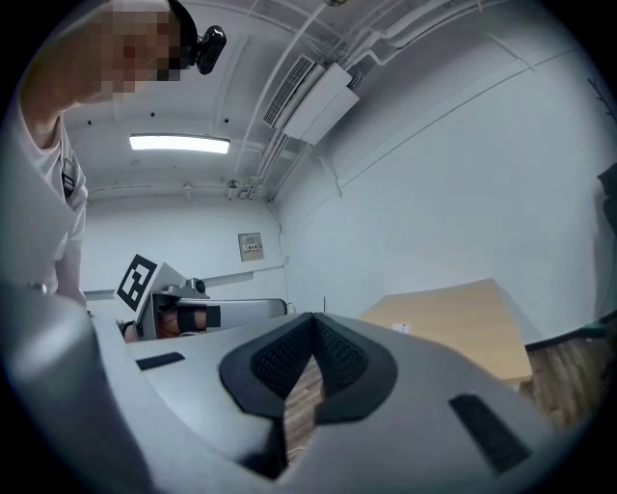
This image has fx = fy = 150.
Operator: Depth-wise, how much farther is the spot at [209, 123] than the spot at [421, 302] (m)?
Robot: ~0.50 metres.
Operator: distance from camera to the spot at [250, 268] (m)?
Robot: ~2.58 metres.
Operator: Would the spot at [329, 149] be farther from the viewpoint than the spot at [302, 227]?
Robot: No.
